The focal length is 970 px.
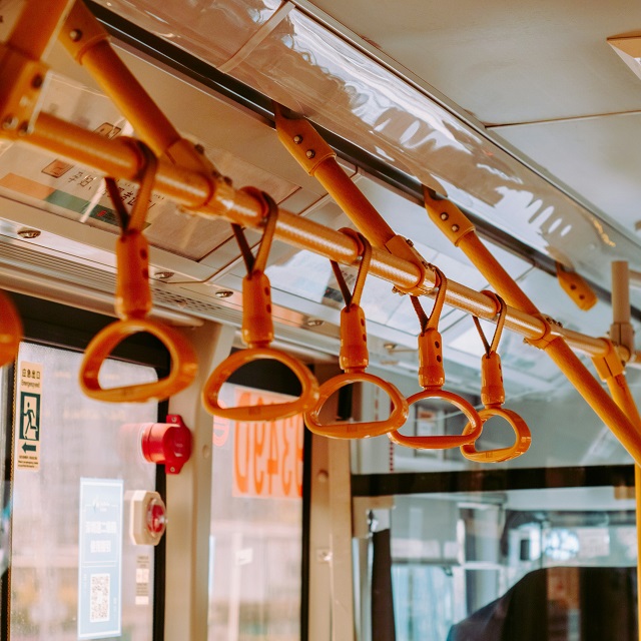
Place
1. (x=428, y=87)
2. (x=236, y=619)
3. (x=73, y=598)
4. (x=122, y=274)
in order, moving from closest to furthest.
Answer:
1. (x=122, y=274)
2. (x=428, y=87)
3. (x=73, y=598)
4. (x=236, y=619)

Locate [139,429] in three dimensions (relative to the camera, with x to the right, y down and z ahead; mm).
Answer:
(-660, 397, 3555)

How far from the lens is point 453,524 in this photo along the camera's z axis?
178 inches

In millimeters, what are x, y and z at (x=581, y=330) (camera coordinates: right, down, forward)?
(1231, 45, 4590)

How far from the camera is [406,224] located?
3.04 metres

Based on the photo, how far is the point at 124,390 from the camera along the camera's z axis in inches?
51.8

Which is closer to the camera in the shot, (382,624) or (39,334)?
(39,334)

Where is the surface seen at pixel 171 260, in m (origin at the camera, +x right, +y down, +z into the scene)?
(-0.41, -0.17, 2.71)

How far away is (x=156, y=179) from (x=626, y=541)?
343cm

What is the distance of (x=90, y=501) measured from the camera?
11.0 feet

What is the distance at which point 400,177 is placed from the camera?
9.27ft

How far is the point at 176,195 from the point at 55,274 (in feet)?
5.15

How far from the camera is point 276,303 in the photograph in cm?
320

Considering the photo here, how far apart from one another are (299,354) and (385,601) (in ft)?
4.00

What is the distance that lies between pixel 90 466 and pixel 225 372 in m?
2.06

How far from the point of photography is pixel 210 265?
2.79 m

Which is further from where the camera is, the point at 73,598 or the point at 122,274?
the point at 73,598

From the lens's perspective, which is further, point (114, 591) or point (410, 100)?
point (114, 591)

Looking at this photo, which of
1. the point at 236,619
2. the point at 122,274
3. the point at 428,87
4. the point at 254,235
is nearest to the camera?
the point at 122,274

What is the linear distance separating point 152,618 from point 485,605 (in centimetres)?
160

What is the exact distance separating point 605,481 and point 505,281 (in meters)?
2.05

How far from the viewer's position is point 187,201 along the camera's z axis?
1397 millimetres

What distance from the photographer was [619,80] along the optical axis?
2.25m
